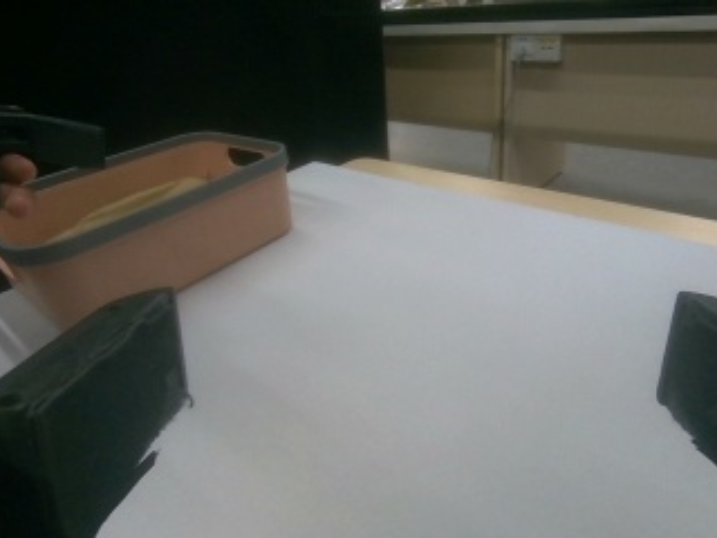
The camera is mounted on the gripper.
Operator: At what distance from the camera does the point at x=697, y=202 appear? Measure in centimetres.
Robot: Its depth is about 196.0 centimetres.
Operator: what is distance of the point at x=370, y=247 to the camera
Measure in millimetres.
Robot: The camera is 487 millimetres from the point at x=370, y=247.
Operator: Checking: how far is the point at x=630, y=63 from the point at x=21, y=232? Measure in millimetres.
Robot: Straight line: 1643 millimetres.
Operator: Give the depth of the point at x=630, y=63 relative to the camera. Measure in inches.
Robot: It's about 57.9 inches away.
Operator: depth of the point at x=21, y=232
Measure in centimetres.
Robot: It's 50.0 centimetres away.
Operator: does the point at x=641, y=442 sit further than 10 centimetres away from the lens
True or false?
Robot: true
